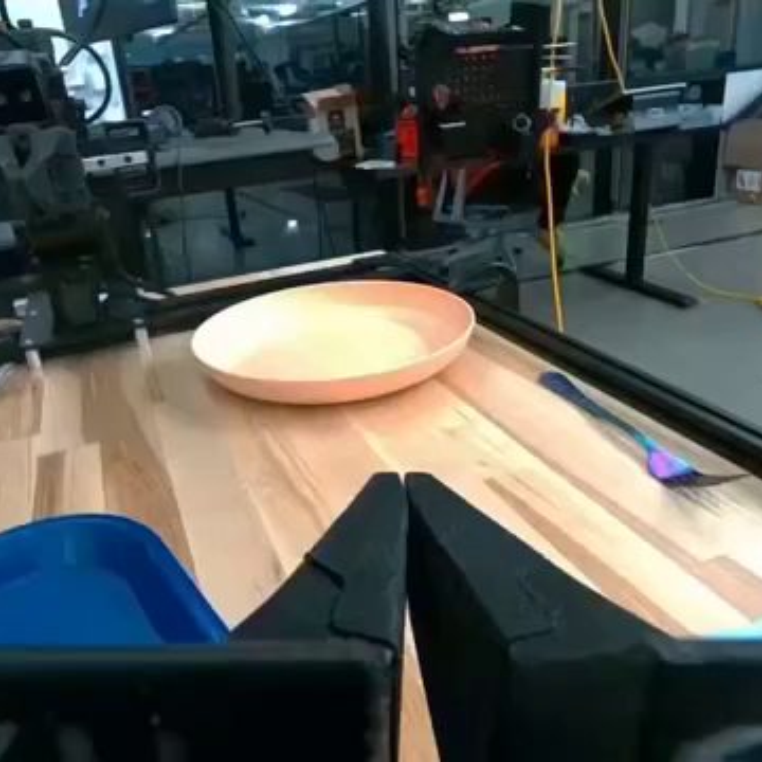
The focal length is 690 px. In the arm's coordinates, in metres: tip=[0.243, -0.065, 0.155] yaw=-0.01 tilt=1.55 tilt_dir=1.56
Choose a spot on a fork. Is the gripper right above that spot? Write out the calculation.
Fork: at (672, 468)
Going straight down, the gripper lands: below the image
Error right in the image ~ 0.175 m
Error up in the image ~ 0.268 m
Image right, in the arm's axes = (cos(yaw), sin(yaw)) = (cos(-0.01), sin(-0.01)) = (1.000, -0.010)
Image up, in the arm's axes = (-sin(yaw), cos(yaw)) = (0.010, 1.000)
Move = error right * image right + error up * image up = 0.175 * (1.000, -0.010) + 0.268 * (0.010, 1.000) = (0.178, 0.266) m
Target = tip + move = (0.243, -0.065) + (0.178, 0.266) = (0.421, 0.201) m
Length of the move = sqrt(0.178**2 + 0.266**2) = 0.320 m
Lined up (within 0.02 m)? 0.320 >= 0.02, so no
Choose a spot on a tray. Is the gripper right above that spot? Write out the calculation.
Tray: at (73, 581)
Going straight down, the gripper lands: below the image
Error right in the image ~ -0.171 m
Error up in the image ~ 0.210 m
Image right, in the arm's axes = (cos(yaw), sin(yaw)) = (cos(-0.01), sin(-0.01)) = (1.000, -0.010)
Image up, in the arm's axes = (-sin(yaw), cos(yaw)) = (0.010, 1.000)
Move = error right * image right + error up * image up = -0.171 * (1.000, -0.010) + 0.210 * (0.010, 1.000) = (-0.169, 0.212) m
Target = tip + move = (0.243, -0.065) + (-0.169, 0.212) = (0.074, 0.147) m
Length of the move = sqrt((-0.169)**2 + 0.212**2) = 0.271 m
Lined up (within 0.02 m)? 0.271 >= 0.02, so no
